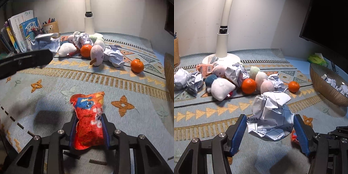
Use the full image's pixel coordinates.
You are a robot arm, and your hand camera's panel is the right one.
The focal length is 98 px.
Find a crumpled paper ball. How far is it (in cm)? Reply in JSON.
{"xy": [271, 116], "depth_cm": 10.3}
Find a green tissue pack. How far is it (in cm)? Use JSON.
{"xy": [316, 59], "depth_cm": 61.8}
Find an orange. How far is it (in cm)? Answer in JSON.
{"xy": [248, 85], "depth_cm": 23.9}
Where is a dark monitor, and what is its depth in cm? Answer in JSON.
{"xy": [330, 21], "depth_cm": 41.0}
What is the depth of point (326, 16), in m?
0.378
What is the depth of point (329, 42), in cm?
53.9
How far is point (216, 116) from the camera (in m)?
0.182
